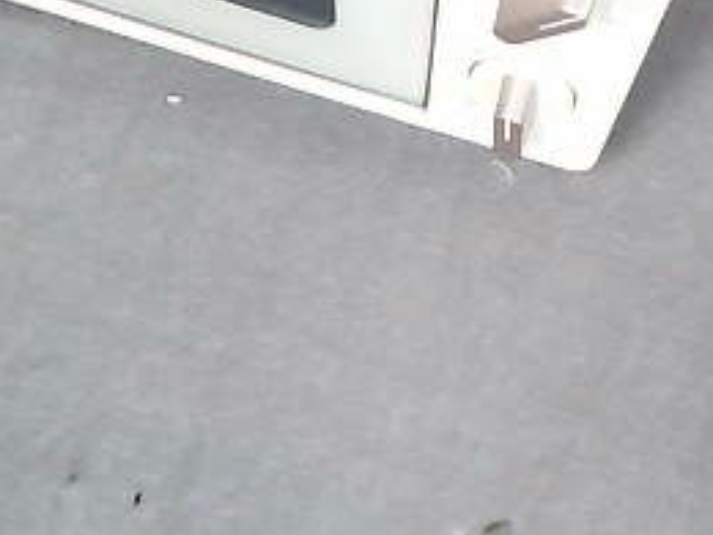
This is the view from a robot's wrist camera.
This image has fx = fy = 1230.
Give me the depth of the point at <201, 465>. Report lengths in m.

0.449 m

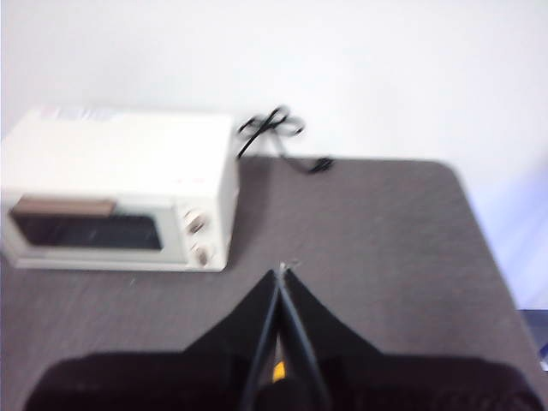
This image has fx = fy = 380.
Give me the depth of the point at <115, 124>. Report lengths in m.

0.656 m

